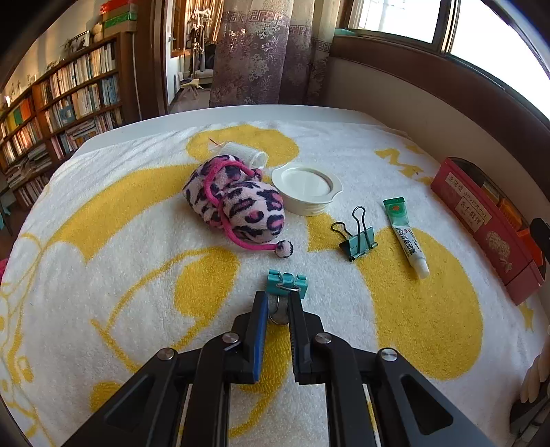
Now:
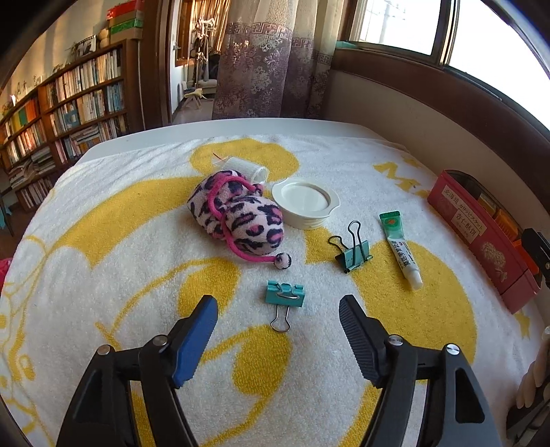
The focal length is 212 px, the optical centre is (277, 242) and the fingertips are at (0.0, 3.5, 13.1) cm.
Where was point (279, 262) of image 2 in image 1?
[281, 250]
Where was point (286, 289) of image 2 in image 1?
[288, 279]
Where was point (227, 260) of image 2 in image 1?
[225, 249]
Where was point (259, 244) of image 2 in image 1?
[259, 232]
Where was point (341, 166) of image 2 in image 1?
[341, 152]
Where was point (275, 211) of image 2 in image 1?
[275, 197]
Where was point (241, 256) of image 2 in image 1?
[240, 244]
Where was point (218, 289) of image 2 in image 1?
[216, 280]
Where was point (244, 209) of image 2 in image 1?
[243, 194]
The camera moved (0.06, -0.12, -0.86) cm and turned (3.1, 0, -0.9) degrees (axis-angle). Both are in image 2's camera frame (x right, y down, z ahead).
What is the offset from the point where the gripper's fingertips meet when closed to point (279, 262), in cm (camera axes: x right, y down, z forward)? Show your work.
In image 1: (281, 250)
Lens distortion: small
Without the rotation = (281, 250) rotated by (-3.1, 0, 0.9) degrees = (281, 262)
Disparity in x = 281 - 279 = 2 px, too small to triangulate
Estimated depth: about 15.2 cm
Right of the camera = (x - centre x) * depth / focal length = (279 - 277) * 15.2 / 212 = 0.1 cm
Down from the camera = (y - centre y) * depth / focal length = (262 - 242) * 15.2 / 212 = 1.4 cm
From the fingertips = (right, down, depth) - fingertips = (0.1, 1.4, 15.2) - (0.0, 3.5, 13.1) = (0.1, -2.1, 2.1) cm
Between the fingers? no
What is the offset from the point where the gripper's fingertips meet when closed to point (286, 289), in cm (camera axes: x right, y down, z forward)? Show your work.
In image 1: (288, 279)
Lens distortion: small
Without the rotation = (288, 279) rotated by (-3.1, 0, 0.9) degrees = (287, 291)
Disparity in y = 291 - 289 = 2 px, too small to triangulate
Estimated depth: about 13.5 cm
Right of the camera = (x - centre x) * depth / focal length = (286 - 277) * 13.5 / 212 = 0.6 cm
Down from the camera = (y - centre y) * depth / focal length = (289 - 242) * 13.5 / 212 = 3.0 cm
From the fingertips = (right, down, depth) - fingertips = (0.6, 3.0, 13.5) - (0.0, 3.5, 13.1) = (0.6, -0.5, 0.4) cm
Between the fingers? maybe
